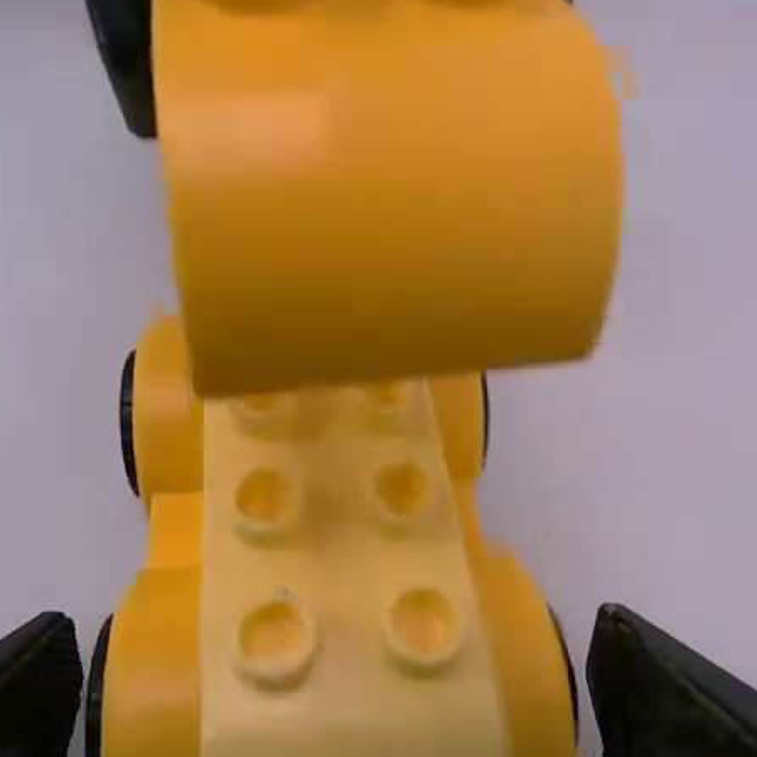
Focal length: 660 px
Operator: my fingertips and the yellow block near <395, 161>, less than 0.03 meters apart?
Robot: no
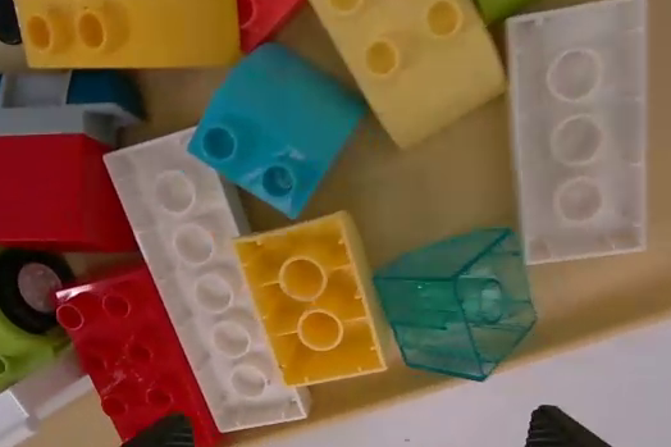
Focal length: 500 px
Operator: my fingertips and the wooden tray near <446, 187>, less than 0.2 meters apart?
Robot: yes
